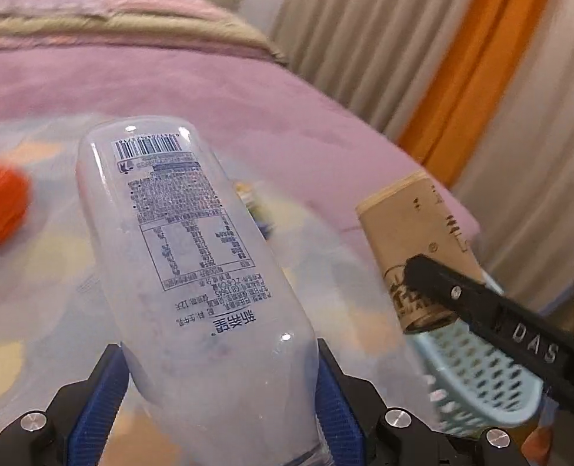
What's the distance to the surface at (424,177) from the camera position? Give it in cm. Its depth is about 20.5 centimetres.
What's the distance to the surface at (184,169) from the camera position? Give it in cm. Its depth is about 12.4 centimetres.
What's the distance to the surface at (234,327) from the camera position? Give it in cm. Its depth is about 9.7 centimetres.
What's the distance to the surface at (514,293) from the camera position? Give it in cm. Its depth is about 163.6 centimetres.
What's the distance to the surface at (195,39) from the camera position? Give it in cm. Its depth is about 150.5 centimetres.
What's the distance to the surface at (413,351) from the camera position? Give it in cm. Its depth is about 28.7 centimetres.
